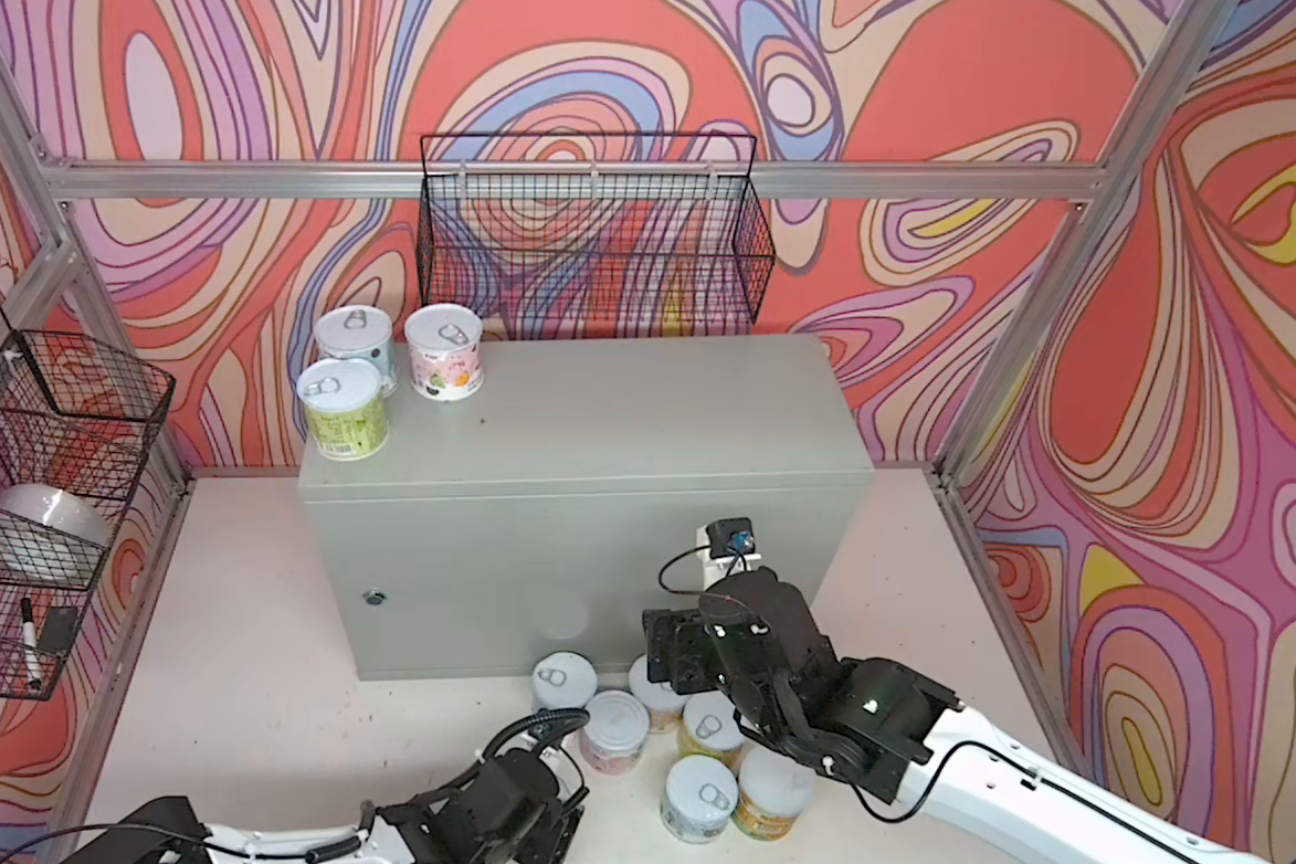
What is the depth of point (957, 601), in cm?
110.6
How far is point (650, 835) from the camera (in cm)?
88.5
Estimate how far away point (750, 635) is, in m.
0.550
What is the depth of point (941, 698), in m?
0.525
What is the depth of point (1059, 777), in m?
0.478
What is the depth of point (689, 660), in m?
0.676
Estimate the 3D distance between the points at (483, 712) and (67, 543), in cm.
48.0
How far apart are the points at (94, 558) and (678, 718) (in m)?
0.622
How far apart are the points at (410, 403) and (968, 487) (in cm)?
91.5
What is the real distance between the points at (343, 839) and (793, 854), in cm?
53.4
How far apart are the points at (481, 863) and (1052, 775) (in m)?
0.424
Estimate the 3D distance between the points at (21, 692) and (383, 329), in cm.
45.8
